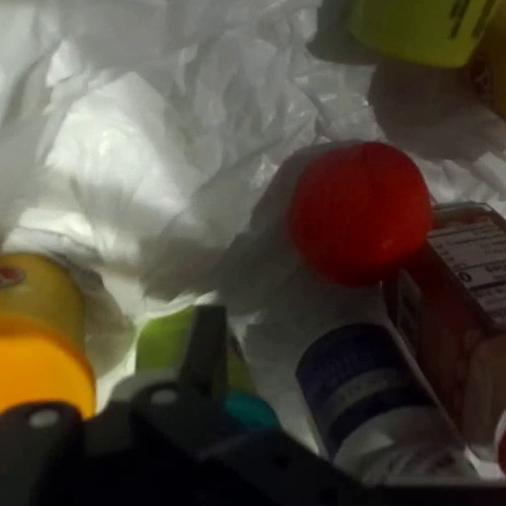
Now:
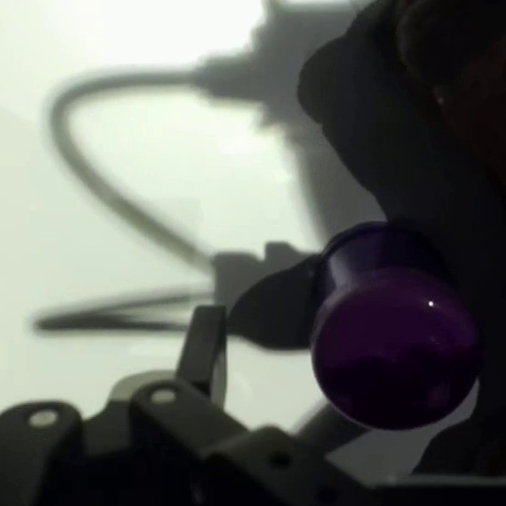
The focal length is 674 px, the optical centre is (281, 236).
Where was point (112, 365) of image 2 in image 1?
out of view
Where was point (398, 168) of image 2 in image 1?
out of view
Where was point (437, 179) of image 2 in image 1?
out of view
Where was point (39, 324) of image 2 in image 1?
out of view
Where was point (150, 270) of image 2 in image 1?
out of view
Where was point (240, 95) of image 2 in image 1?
out of view
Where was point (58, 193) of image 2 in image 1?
out of view
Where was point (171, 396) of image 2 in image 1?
on the gripper
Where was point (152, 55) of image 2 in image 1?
out of view
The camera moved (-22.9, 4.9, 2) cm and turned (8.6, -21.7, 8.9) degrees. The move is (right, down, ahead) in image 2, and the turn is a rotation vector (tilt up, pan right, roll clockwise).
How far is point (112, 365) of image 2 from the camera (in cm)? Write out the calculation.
Same point in image 1: out of view, so can't triangulate
Depth by eye ≈ 25.3 cm
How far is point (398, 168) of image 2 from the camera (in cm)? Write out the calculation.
Same point in image 1: out of view, so can't triangulate
Depth by eye ≈ 22.3 cm
